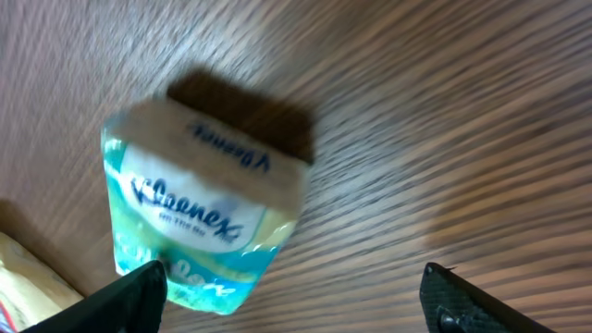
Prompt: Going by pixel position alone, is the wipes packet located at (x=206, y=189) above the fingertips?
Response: Yes.

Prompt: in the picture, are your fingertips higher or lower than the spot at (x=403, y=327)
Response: Higher.

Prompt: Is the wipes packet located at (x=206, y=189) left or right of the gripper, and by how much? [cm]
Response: 1.9 cm left.

